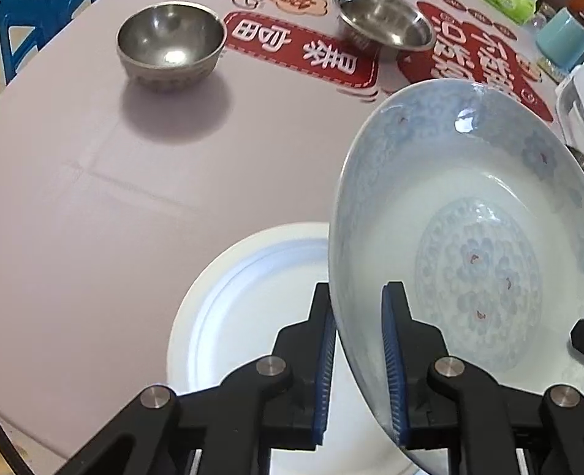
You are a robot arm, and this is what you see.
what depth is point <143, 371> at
Around 24.2 centimeters
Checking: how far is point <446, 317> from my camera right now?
Around 14.4 centimeters
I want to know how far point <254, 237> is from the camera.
Around 29.2 centimeters
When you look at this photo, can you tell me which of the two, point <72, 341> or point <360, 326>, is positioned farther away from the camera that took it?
Point <72, 341>
